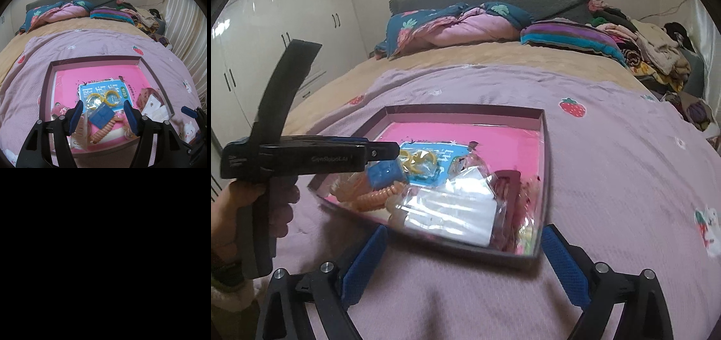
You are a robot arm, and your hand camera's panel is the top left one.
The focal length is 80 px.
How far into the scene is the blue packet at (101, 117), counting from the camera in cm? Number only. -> 13.4
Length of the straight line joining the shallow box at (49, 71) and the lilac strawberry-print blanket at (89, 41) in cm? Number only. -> 23.6
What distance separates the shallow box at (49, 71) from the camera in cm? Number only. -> 18.2
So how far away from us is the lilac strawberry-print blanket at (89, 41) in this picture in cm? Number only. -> 33.4
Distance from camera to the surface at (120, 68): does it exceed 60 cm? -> no
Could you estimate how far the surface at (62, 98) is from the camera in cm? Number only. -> 17.4
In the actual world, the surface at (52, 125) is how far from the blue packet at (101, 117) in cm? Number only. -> 8.8
